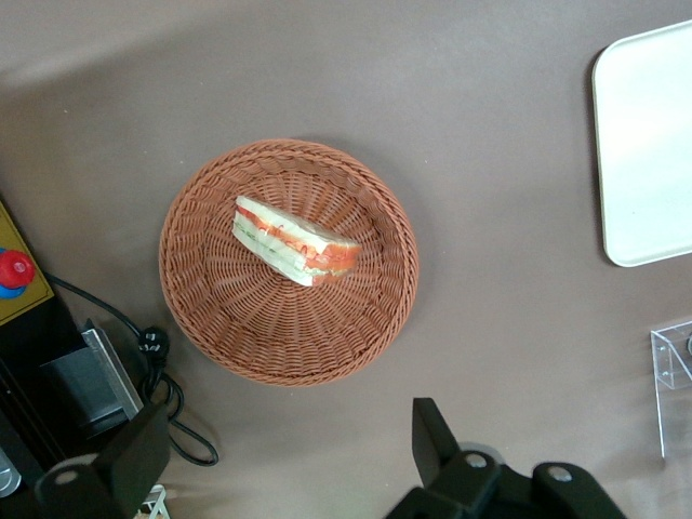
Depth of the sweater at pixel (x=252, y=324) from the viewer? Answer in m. I can't find the sweater in this picture.
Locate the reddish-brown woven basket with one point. (x=216, y=324)
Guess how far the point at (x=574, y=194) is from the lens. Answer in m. 0.505 m or so.
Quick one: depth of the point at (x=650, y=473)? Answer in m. Maybe 0.620 m.
